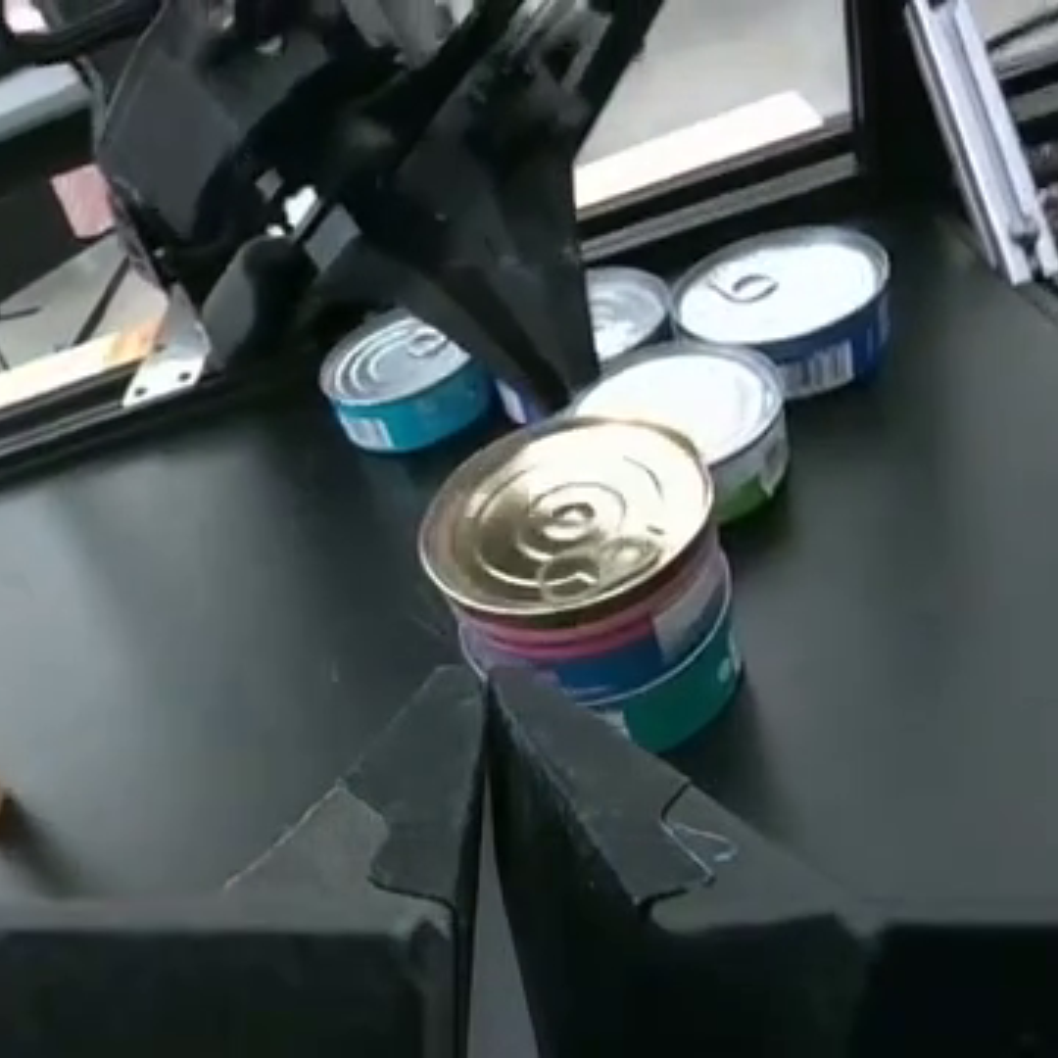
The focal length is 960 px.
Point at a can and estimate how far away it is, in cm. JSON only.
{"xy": [783, 295], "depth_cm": 39.0}
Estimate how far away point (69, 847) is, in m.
0.34
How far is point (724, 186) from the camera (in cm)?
52.0
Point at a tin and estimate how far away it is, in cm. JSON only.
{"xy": [697, 392], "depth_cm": 35.8}
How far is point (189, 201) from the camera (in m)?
0.23
